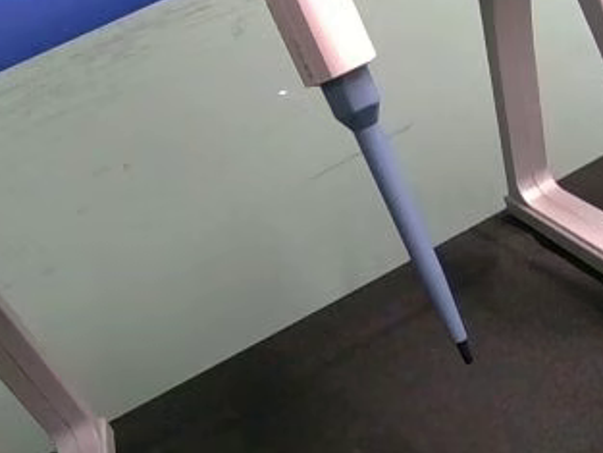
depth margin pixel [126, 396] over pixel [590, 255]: 13.6 inches
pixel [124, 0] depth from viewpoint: 10.0 inches
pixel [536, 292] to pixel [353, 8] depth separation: 5.6 inches
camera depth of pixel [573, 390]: 12.0 inches
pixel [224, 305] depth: 28.4 inches
